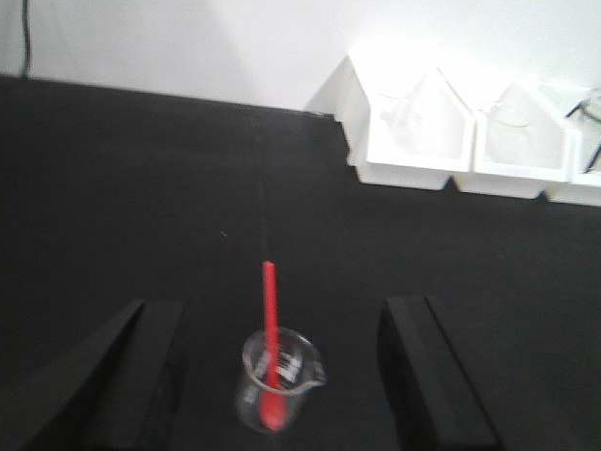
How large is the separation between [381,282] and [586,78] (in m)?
0.63

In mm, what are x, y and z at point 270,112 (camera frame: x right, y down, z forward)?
(-53, -197, 820)

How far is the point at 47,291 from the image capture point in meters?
0.46

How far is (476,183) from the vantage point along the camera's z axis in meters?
0.74

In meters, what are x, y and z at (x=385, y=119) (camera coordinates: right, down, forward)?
(0.145, -0.183, 0.817)

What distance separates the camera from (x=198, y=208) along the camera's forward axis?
59.8 cm

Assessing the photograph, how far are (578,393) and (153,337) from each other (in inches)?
21.22

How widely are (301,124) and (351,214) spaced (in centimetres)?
23.6

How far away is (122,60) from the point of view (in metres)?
0.75

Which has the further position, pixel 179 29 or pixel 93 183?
pixel 179 29

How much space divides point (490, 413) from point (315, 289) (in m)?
0.46

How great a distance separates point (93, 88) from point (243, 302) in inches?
19.27

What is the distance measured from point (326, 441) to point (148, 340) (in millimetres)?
359

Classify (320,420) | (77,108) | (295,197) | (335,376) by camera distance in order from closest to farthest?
(320,420)
(335,376)
(295,197)
(77,108)

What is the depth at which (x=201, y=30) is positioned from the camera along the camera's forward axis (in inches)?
29.02

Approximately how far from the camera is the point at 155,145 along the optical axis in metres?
0.68

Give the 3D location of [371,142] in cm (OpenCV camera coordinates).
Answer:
(9.8, -11.5, 65.6)

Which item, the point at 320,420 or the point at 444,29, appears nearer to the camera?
the point at 320,420

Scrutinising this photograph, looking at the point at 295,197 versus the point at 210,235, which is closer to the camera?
the point at 210,235

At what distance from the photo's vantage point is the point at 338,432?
0.42 m

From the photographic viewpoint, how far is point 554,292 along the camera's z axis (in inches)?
24.36

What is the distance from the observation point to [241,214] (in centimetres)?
60.5

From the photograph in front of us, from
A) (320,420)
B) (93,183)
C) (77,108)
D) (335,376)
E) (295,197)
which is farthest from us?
(77,108)
